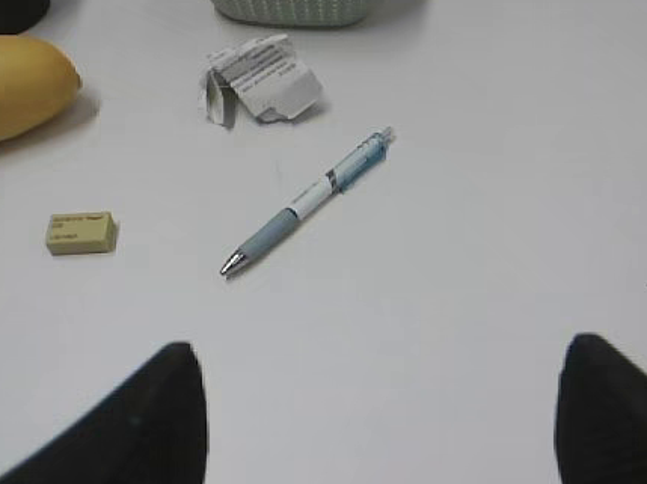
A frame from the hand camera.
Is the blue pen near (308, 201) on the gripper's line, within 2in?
nope
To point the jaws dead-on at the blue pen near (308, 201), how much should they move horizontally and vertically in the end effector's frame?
3.9cm to the left / 8.1cm down
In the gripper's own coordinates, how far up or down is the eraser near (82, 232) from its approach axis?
8.9cm down
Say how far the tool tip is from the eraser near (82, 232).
32.9cm
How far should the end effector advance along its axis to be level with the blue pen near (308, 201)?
29.7cm
